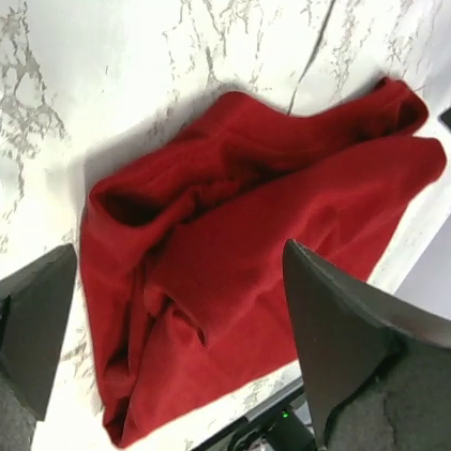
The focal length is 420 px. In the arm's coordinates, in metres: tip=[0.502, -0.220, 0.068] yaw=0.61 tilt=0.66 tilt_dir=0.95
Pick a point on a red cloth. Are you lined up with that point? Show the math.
Red cloth: at (186, 230)
Spot straight below the gripper: (119, 192)
Gap right in the image ≈ 0.024 m
Gap up in the image ≈ -0.024 m
Image right, in the arm's axes = (cos(yaw), sin(yaw)) = (cos(0.61), sin(0.61)) = (0.820, 0.573)
Image up, in the arm's axes = (-sin(yaw), cos(yaw)) = (-0.573, 0.820)
Move = gap right × image right + gap up × image up = 0.024 × (0.820, 0.573) + (-0.024) × (-0.573, 0.820) = (0.033, -0.006) m
New position = tip + move = (0.502, -0.220) + (0.033, -0.006) = (0.535, -0.226) m
Distance to move = √(0.033² + (-0.006)²) = 0.034 m
Lined up (within 0.02 m)? 0.034 ≥ 0.02, so no
